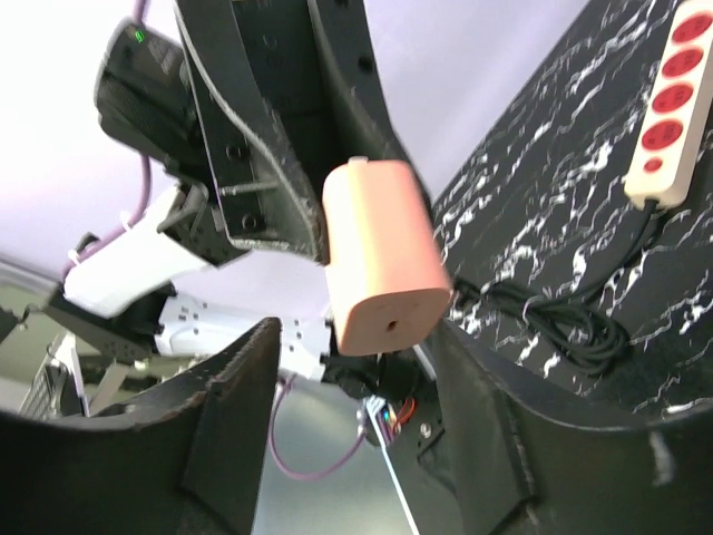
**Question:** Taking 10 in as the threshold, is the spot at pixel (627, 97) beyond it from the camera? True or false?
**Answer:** True.

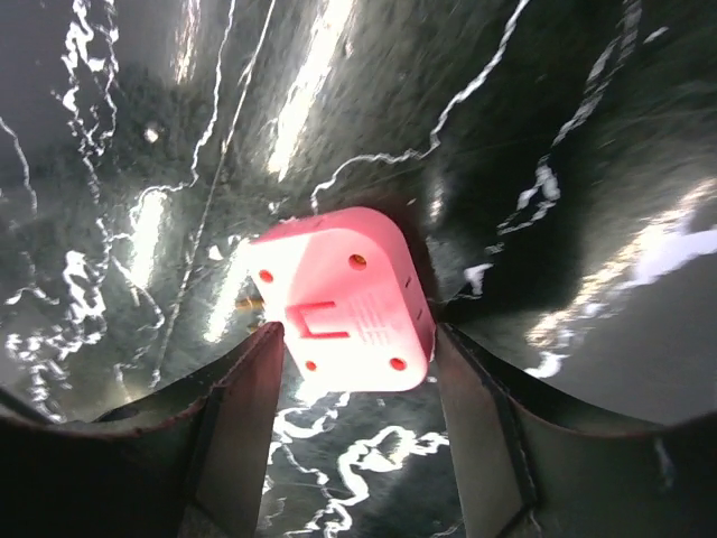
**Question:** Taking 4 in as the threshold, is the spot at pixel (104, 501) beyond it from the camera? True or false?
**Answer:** False.

